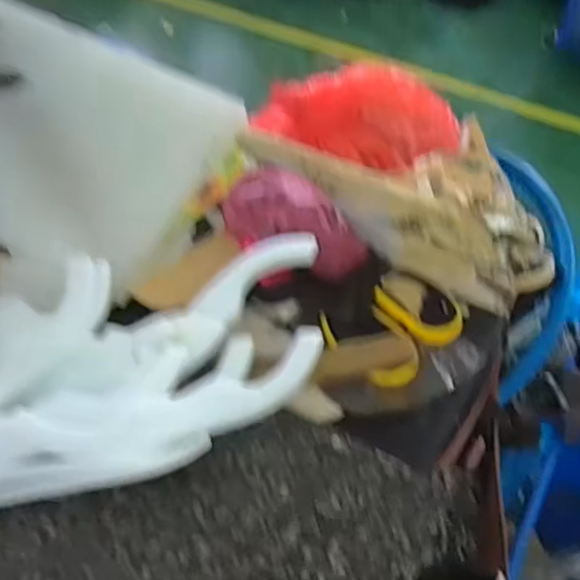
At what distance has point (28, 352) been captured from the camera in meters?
0.43

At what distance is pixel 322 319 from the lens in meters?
0.50

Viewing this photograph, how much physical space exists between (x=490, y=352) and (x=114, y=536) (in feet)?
1.02

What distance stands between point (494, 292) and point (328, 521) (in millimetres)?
240

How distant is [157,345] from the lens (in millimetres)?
422

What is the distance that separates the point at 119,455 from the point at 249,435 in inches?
3.53

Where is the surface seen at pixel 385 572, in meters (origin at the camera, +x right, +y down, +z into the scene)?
(0.059, 0.175, 0.368)

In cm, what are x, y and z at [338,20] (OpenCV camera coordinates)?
(18.3, -98.0, 227.1)

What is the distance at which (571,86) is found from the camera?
6.381 ft

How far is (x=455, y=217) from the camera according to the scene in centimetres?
47.9

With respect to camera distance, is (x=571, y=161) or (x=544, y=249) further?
(x=571, y=161)

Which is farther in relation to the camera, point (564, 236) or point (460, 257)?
point (564, 236)

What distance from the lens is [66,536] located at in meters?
0.40

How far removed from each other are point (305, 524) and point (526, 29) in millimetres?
2173

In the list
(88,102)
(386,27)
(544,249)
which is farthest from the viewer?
(386,27)

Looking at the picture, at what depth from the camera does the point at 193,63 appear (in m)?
2.31

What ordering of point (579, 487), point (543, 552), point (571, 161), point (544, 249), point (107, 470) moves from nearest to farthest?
point (107, 470) < point (544, 249) < point (579, 487) < point (543, 552) < point (571, 161)

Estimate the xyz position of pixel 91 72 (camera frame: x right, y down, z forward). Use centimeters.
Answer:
(-16.2, -17.9, 52.8)

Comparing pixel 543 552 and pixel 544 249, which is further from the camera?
pixel 543 552

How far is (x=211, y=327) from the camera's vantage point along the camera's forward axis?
0.43 metres

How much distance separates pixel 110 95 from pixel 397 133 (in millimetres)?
322

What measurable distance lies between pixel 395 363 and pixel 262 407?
0.379 ft

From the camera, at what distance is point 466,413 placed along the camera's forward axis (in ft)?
1.53
